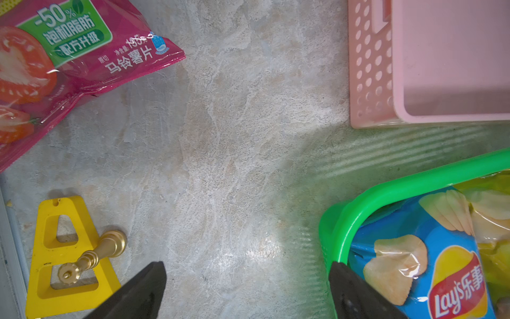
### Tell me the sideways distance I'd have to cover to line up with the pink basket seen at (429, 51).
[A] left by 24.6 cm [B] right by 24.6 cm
[B]

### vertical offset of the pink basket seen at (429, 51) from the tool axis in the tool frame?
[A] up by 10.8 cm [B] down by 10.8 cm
[A]

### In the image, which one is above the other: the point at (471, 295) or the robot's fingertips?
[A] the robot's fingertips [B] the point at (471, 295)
[A]

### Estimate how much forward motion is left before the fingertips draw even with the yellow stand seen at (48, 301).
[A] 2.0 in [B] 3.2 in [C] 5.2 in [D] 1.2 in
[A]

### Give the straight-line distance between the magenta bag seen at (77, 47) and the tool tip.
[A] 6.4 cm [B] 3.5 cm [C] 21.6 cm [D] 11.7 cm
[C]

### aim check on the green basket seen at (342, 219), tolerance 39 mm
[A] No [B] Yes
[A]

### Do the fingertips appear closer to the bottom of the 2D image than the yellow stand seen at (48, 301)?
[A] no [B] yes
[A]

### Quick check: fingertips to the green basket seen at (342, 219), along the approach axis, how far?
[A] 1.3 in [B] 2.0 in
[B]

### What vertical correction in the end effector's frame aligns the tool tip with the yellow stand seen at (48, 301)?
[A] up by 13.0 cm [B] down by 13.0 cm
[B]

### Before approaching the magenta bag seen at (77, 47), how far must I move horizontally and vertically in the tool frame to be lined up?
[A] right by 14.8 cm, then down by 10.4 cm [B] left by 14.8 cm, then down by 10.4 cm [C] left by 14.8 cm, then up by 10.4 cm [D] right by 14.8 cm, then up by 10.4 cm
[C]

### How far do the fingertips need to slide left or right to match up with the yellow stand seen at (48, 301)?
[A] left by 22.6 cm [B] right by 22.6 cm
[A]

